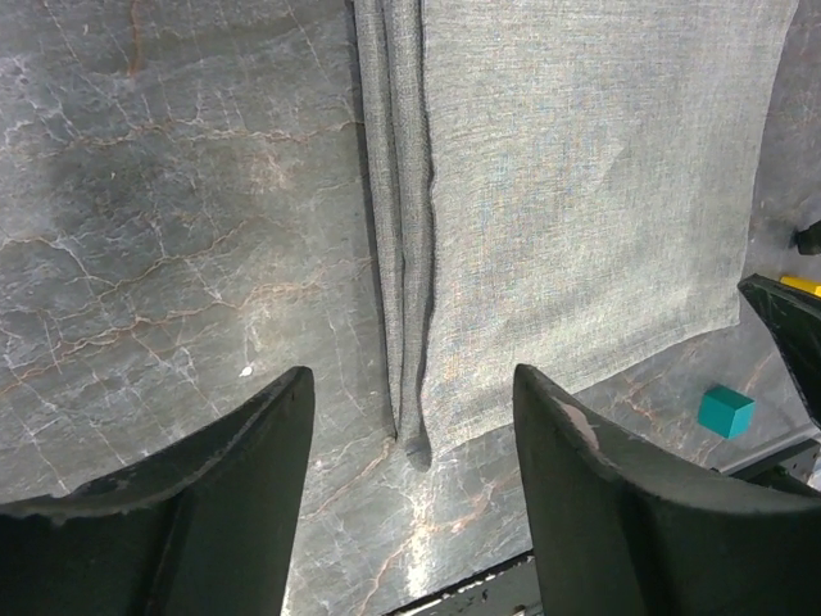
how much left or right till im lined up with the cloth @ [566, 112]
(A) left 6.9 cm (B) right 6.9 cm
(B) right 6.9 cm
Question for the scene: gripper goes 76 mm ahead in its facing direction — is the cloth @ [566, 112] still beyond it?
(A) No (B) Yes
(B) Yes
